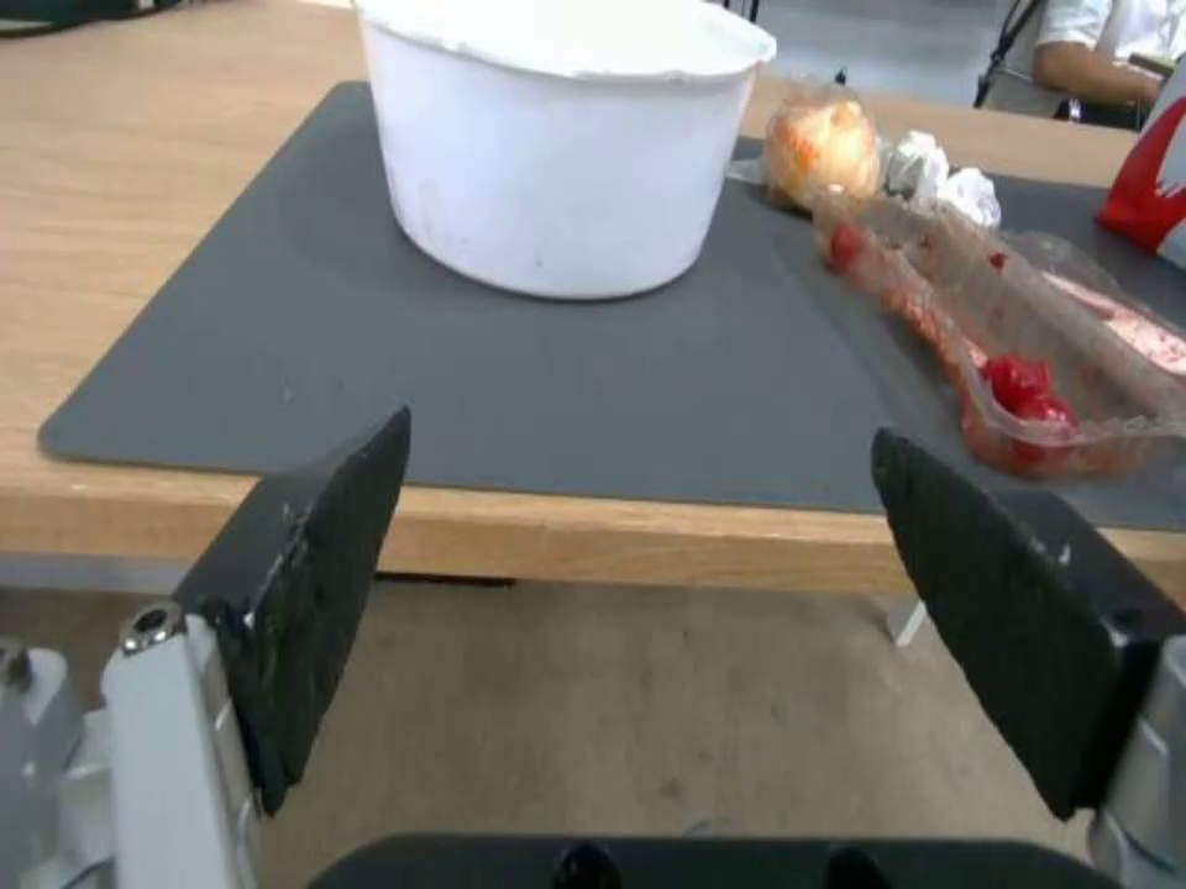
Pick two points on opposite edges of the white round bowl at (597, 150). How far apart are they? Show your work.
Actual size ~ 18.6 cm
Endpoints: (381, 150), (733, 150)
Size in pixels = 733 - 381 = 352 px
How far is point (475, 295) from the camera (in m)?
0.318
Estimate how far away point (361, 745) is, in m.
1.036
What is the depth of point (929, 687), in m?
1.214
